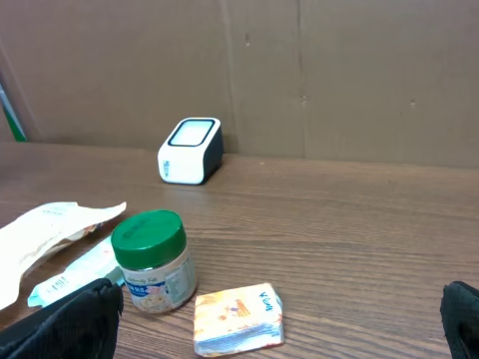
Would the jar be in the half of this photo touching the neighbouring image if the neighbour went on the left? Yes.
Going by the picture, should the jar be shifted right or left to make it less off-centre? Right.
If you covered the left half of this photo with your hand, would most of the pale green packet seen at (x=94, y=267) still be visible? No.
